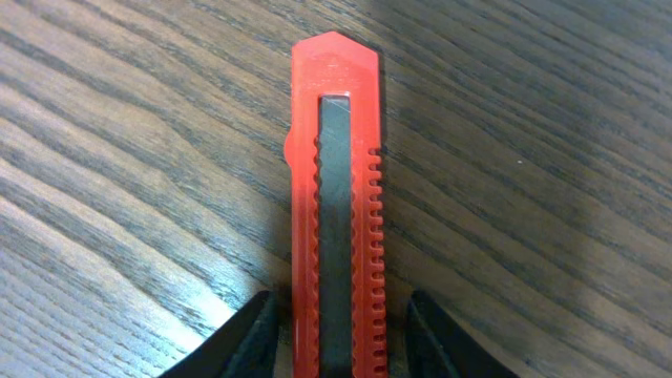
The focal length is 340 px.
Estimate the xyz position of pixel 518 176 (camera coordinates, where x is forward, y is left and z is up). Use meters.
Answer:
(0.099, -0.053, 0.004)

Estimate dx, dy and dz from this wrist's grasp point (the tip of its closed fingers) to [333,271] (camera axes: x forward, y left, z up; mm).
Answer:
(2, 1, 11)

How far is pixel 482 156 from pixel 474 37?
3.6 centimetres

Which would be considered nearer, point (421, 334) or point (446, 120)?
point (421, 334)

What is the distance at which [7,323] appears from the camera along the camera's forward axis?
0.101 metres

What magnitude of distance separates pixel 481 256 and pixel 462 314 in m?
0.018

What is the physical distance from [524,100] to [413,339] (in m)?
0.075

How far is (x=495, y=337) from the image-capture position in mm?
97

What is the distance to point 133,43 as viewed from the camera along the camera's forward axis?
0.104m

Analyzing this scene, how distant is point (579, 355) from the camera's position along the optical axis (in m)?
0.097

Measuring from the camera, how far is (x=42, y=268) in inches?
3.99

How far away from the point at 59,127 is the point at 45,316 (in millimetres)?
57

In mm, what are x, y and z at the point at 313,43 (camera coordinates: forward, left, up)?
(95, 7, 41)

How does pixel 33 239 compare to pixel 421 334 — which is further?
pixel 33 239

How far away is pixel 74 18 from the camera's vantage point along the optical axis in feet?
0.344

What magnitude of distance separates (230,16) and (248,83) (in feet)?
0.072

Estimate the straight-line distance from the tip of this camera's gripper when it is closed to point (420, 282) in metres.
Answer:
0.026

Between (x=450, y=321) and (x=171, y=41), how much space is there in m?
0.110

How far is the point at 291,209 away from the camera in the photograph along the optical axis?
0.100 m

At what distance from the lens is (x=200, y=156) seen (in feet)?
0.334

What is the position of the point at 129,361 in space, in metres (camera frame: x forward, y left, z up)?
(0.099, 0.062, -0.051)

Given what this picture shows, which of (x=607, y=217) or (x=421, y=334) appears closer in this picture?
(x=421, y=334)

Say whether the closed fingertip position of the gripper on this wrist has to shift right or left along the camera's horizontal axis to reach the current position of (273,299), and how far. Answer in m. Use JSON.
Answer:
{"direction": "left", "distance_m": 0.017}

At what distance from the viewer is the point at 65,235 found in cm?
10.2
